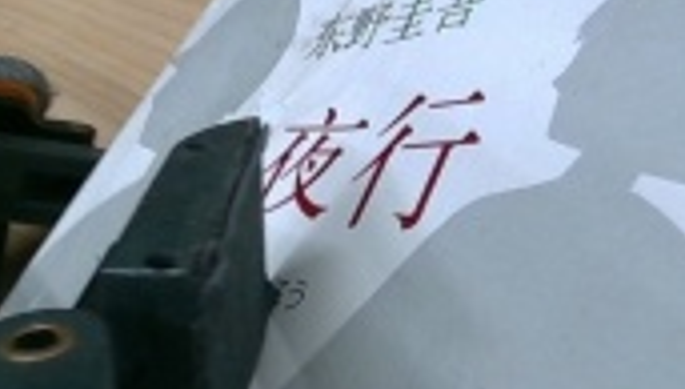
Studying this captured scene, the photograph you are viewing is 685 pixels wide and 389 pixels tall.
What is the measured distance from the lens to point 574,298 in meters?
0.08

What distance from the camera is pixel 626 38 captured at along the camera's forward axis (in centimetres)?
9.0

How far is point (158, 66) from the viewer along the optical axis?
29.6cm

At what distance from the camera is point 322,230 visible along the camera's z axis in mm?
104

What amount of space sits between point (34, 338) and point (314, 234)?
4.1 centimetres

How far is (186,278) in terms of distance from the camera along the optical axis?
0.07 meters

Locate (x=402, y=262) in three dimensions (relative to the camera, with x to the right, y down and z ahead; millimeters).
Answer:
(6, 7, 92)

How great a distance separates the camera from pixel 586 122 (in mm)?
88

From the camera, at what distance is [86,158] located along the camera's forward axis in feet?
0.69

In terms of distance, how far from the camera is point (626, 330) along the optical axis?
73mm

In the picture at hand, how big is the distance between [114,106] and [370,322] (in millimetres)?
220

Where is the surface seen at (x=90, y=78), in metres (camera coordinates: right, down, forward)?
(-0.089, -0.041, 0.309)

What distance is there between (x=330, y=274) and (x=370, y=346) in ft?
0.04

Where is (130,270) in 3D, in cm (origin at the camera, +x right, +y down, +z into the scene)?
(-1.8, 0.6, 7.4)

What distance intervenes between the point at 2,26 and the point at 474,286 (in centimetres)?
32.8

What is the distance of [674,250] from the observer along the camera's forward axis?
7.4cm
